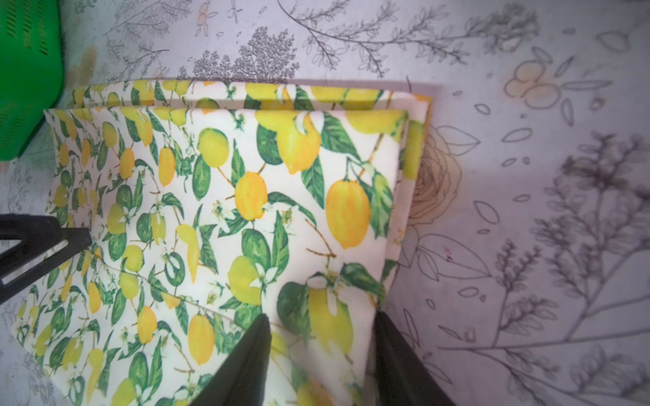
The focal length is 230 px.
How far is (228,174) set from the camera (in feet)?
0.404

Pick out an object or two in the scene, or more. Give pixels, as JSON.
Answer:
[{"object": "green perforated basket", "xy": [27, 70]}]

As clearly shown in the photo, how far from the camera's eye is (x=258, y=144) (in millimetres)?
111

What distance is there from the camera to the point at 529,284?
3.09 inches

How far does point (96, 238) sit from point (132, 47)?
0.168 m

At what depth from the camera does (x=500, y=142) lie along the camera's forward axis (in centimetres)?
8.6

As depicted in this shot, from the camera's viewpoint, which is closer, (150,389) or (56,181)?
(150,389)

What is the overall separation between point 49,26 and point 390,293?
47.6cm

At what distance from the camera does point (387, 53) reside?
0.107 metres

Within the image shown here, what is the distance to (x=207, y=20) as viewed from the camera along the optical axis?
170mm

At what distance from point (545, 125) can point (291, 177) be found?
0.096 meters

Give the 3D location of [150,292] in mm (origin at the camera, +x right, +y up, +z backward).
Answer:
(-114, -59, -152)

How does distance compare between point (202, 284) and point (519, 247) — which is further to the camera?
point (202, 284)

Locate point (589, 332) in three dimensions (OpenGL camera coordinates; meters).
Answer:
(0.084, -0.040, -0.072)

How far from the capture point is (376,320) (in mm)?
88

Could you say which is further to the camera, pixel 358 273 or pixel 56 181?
pixel 56 181

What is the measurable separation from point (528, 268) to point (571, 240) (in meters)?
0.015

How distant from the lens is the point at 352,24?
117mm
